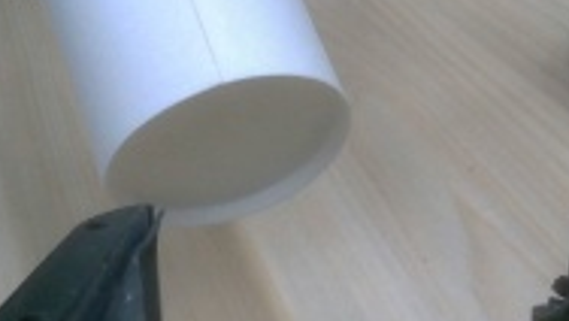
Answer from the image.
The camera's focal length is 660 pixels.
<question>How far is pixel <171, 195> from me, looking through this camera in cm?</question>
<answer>14.1cm</answer>
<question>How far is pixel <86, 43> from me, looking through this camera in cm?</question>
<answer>13.3cm</answer>
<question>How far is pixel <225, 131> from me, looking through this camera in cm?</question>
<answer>13.1cm</answer>
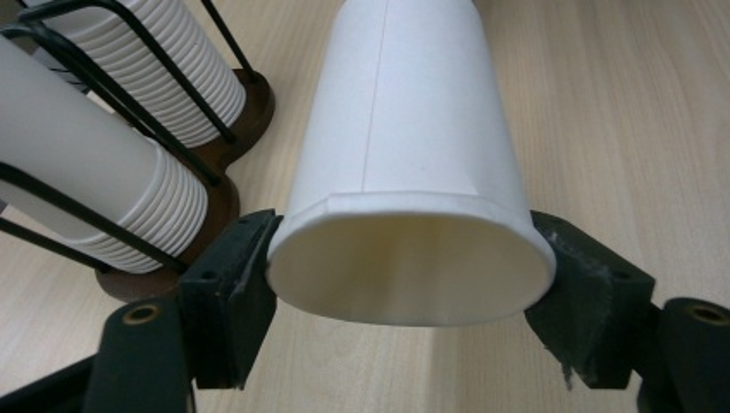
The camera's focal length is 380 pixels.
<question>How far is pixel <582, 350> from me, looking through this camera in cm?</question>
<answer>6.7cm</answer>
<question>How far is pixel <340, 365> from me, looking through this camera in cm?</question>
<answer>18.3cm</answer>
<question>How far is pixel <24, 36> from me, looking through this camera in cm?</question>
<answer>17.8cm</answer>
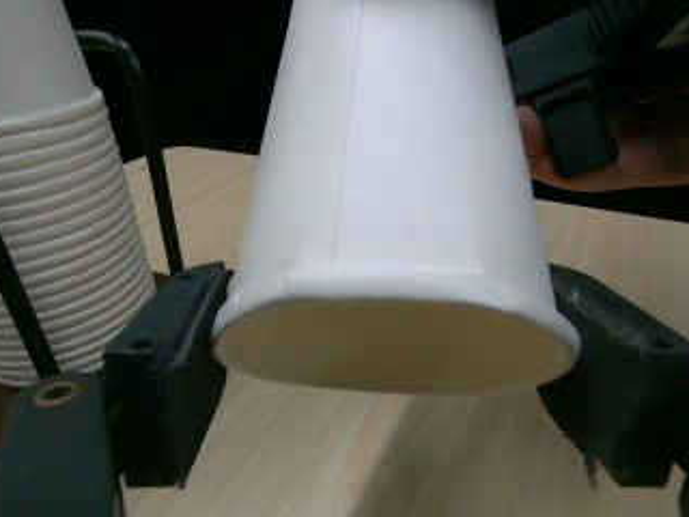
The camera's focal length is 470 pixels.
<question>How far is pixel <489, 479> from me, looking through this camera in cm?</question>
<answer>15.7cm</answer>
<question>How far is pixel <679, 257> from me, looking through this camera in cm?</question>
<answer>28.0cm</answer>
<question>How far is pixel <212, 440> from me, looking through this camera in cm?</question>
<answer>17.0cm</answer>
